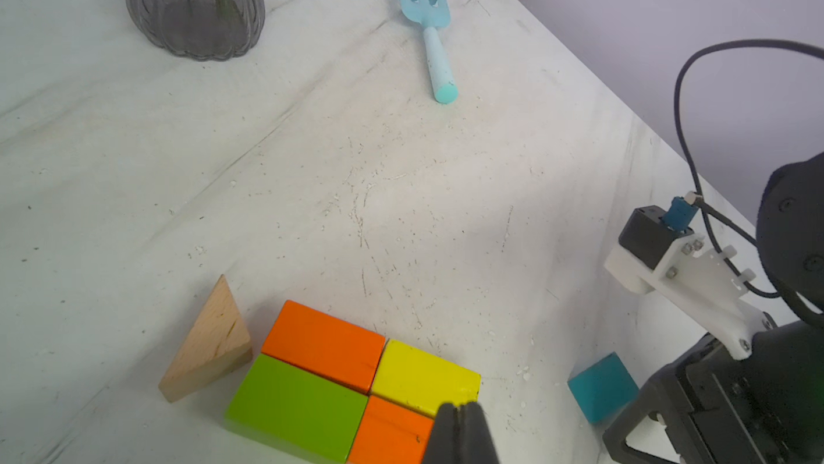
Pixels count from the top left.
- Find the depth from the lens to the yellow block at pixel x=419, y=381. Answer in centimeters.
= 22.2
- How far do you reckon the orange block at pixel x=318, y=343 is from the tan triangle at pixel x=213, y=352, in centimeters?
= 4.9
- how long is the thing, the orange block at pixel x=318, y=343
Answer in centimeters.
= 5.9
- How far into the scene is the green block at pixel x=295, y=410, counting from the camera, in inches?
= 7.6
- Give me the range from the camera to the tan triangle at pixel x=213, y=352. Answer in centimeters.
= 19.5
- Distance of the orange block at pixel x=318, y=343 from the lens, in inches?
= 8.5
